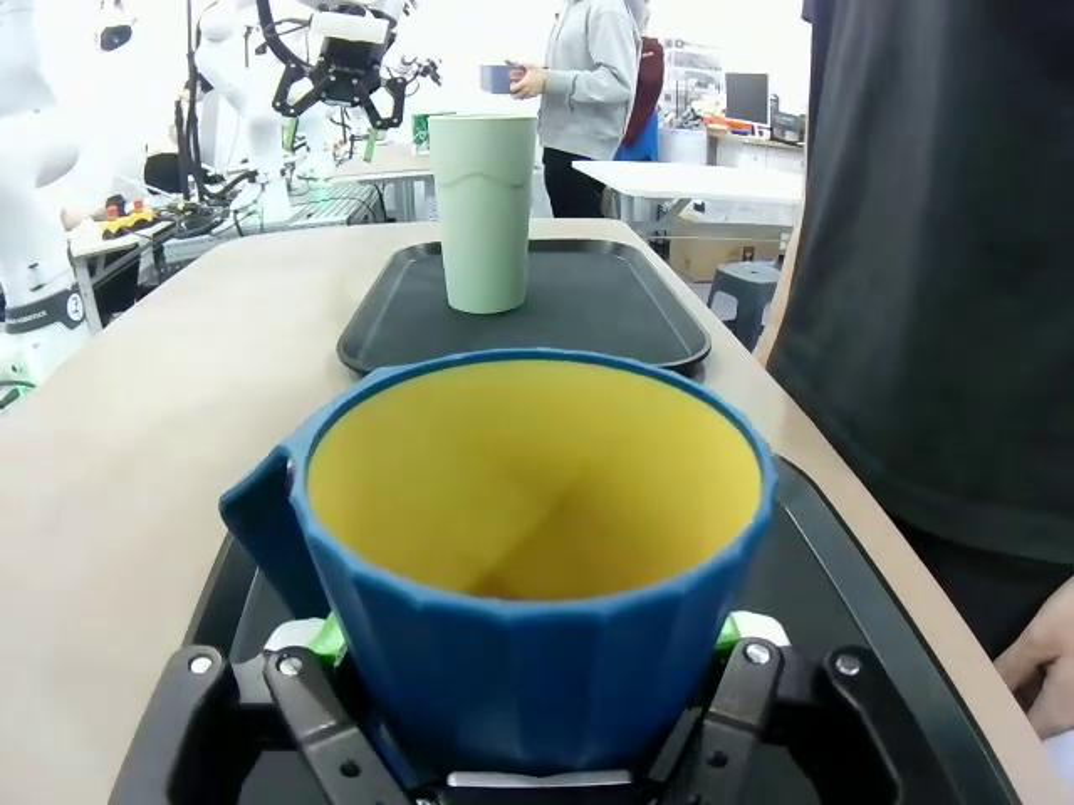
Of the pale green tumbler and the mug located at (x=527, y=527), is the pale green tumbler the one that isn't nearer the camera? yes
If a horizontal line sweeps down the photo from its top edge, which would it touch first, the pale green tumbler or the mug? the pale green tumbler
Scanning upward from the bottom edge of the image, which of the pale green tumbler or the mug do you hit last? the pale green tumbler
